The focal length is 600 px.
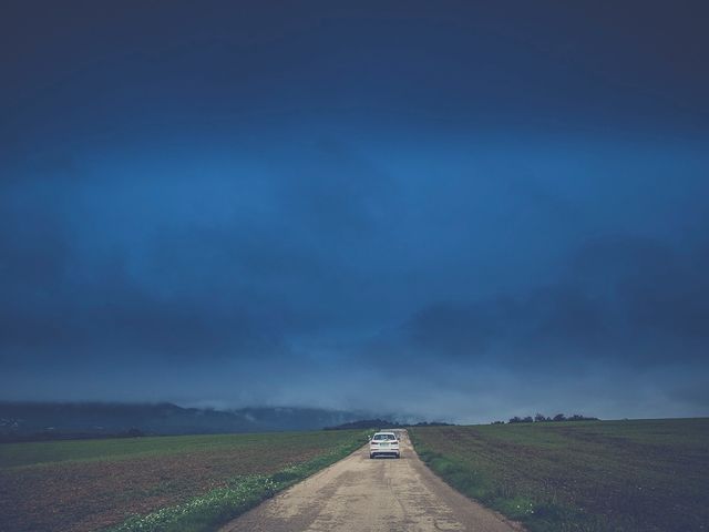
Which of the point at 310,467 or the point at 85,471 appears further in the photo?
the point at 85,471

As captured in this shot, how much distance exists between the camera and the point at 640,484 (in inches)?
972

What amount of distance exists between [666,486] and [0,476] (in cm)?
4314

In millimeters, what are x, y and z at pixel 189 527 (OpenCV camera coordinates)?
(-4030, 6390, 14734)

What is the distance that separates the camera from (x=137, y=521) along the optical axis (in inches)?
674

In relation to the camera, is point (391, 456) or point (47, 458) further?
point (47, 458)

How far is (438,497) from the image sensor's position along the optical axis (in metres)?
20.5

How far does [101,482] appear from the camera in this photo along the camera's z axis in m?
34.2

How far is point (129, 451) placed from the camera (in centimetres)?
7844

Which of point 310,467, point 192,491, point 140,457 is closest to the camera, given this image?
point 192,491

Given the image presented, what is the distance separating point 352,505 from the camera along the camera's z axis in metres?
18.5

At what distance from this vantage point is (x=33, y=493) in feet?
99.3

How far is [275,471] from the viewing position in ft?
113

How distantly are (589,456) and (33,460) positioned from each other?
2377 inches

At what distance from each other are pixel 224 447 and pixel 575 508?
66.7 metres

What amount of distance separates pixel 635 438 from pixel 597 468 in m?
37.1

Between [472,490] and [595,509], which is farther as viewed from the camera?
[472,490]

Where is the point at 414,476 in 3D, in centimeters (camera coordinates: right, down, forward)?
(292, 1014, 2905)

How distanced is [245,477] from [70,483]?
10908 millimetres

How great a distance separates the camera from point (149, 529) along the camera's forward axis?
14.9 metres

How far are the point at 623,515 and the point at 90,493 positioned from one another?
76.8 ft

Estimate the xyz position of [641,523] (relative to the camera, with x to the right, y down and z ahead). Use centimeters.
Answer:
(732, 656, 1531)

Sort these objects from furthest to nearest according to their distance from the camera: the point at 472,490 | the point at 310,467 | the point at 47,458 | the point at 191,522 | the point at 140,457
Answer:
the point at 47,458, the point at 140,457, the point at 310,467, the point at 472,490, the point at 191,522
